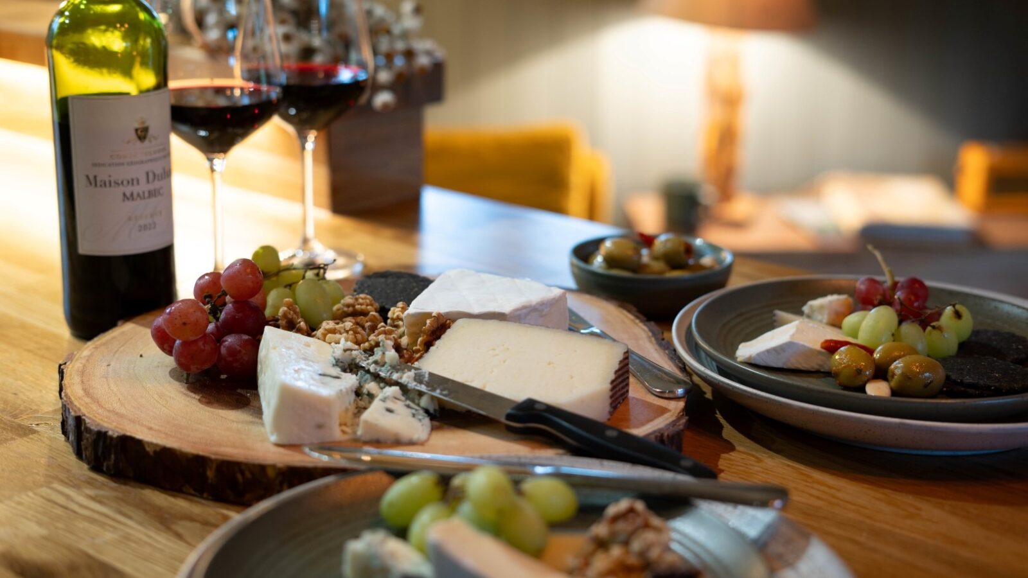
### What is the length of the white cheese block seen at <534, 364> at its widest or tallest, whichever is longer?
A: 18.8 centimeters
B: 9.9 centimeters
B

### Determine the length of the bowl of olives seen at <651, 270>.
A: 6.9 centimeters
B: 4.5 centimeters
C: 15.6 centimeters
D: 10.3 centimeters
D

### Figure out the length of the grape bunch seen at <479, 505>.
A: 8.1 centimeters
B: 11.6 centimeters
A

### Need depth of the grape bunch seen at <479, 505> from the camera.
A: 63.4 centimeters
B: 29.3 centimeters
A

